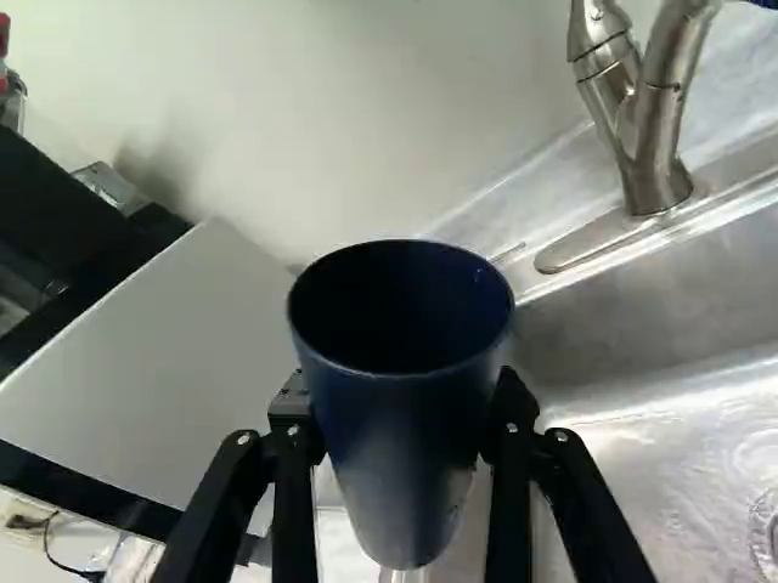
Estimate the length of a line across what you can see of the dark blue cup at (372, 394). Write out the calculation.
Physical size ≈ 6.1 cm
Edge pixels: (305, 378), (483, 422)
Size in pixels = √((483 − 305)² + (422 − 378)²) = 183 px
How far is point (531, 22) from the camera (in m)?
0.294
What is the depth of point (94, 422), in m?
0.266
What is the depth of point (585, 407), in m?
0.395
